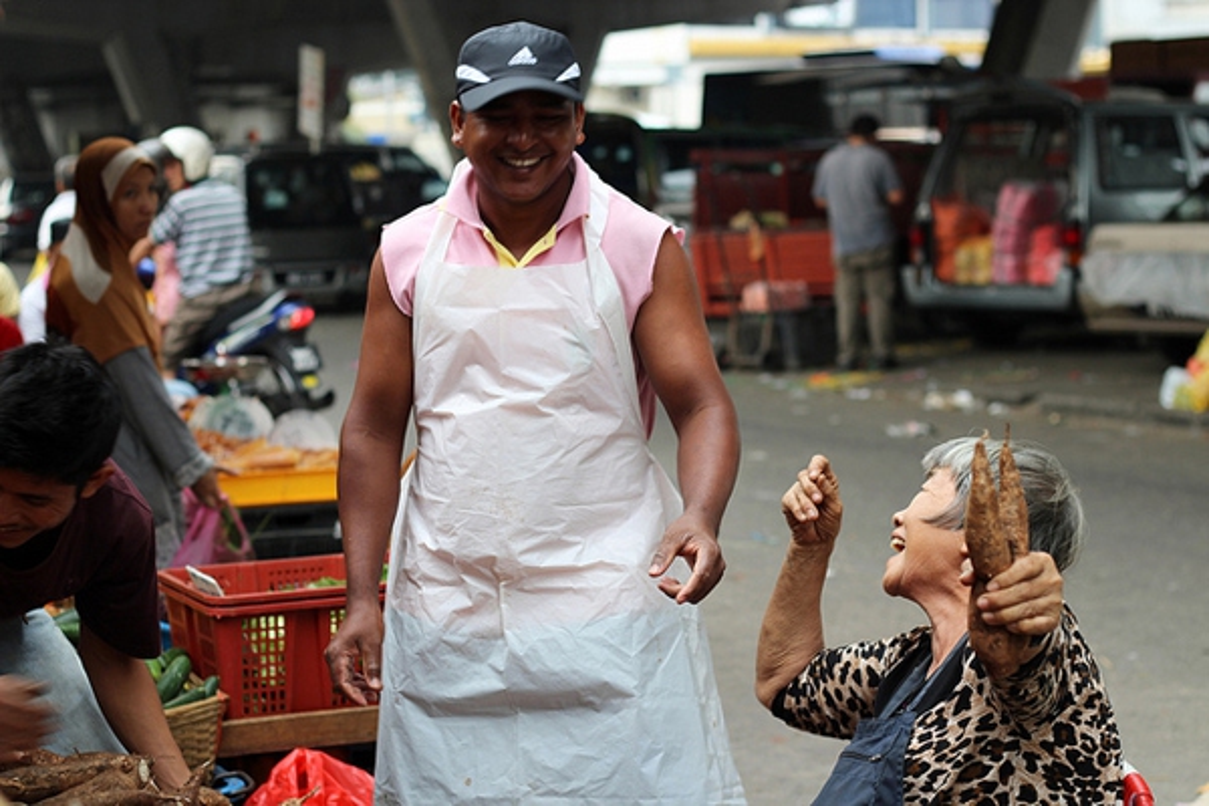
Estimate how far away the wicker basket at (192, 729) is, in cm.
419.1
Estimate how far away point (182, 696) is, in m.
4.27
